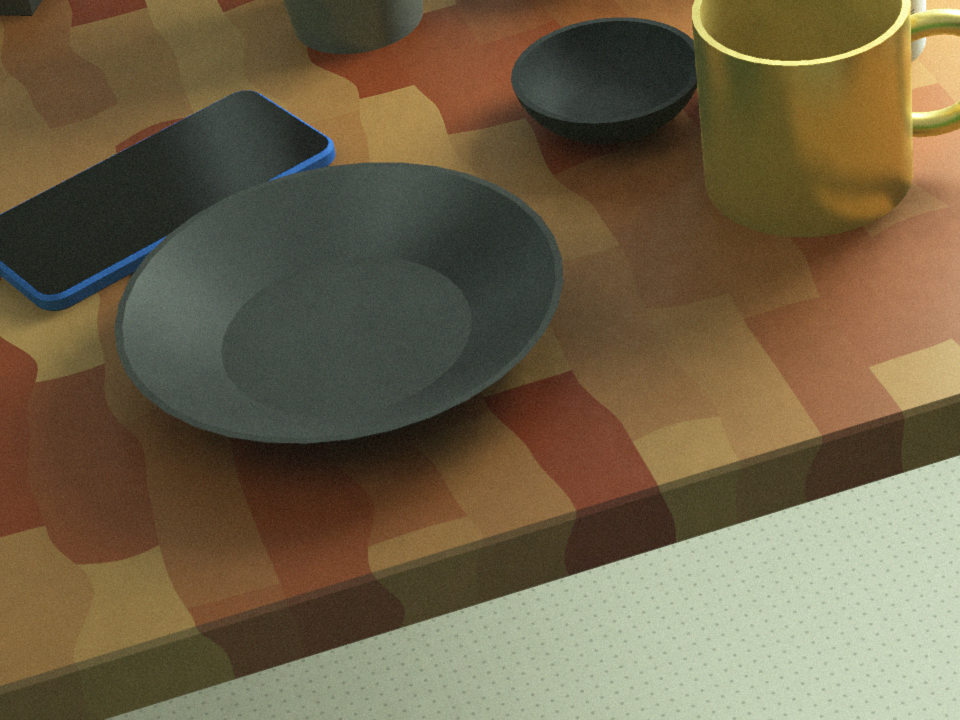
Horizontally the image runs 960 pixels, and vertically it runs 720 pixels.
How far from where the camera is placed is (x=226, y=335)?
0.96 m

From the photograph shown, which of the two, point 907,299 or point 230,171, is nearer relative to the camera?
point 907,299

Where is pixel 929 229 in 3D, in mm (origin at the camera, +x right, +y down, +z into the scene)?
(176, -51, 969)

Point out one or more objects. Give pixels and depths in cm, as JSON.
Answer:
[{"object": "bowl", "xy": [606, 79], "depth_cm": 107.1}]

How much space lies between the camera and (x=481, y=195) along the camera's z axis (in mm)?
987

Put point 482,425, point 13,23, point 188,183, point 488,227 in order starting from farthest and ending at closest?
point 13,23 → point 188,183 → point 488,227 → point 482,425

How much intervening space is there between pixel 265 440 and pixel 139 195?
7.79 inches

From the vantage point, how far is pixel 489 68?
109.9 centimetres

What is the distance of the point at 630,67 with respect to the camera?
3.515 ft

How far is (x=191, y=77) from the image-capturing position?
3.688ft

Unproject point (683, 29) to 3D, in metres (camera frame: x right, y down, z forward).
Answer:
(0.091, -0.148, 1.104)

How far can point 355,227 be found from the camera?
1.00 metres

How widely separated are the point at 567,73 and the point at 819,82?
0.553ft

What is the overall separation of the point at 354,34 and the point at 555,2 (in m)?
0.10

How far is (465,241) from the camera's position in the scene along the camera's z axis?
982mm

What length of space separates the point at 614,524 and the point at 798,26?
0.25 metres

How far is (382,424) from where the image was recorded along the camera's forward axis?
2.909 ft

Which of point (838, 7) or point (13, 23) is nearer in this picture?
point (838, 7)
